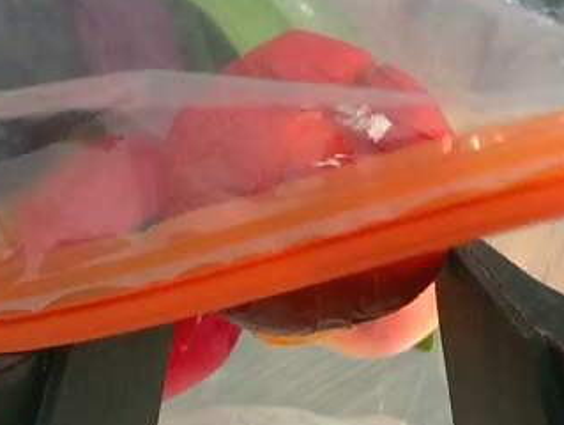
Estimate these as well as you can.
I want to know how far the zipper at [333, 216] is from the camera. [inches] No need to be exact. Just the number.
3
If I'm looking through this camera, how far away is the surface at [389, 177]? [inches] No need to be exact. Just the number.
3
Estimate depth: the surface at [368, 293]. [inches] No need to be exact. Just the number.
5
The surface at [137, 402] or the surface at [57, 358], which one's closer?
surface at [57, 358]
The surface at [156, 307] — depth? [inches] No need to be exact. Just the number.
3
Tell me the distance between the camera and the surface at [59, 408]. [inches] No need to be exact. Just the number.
3
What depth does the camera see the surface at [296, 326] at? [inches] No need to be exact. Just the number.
5
